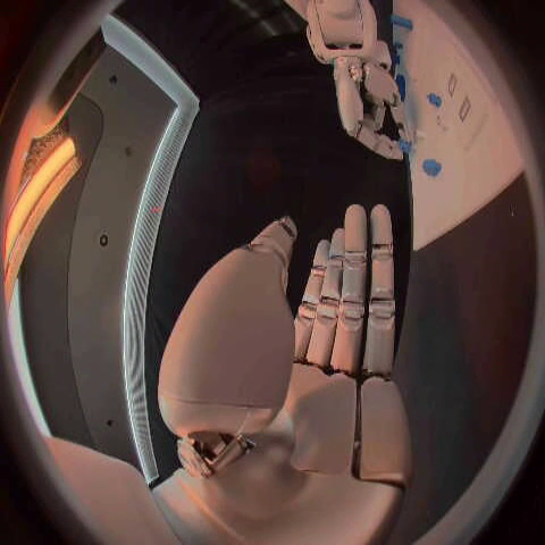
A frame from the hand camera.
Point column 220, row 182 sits 879 millimetres from the camera.
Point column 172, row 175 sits 1147 millimetres from the camera.
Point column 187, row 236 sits 947 millimetres from the camera.
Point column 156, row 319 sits 1048 millimetres from the camera.
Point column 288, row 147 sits 720 millimetres from the camera.
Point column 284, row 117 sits 752 millimetres from the camera.
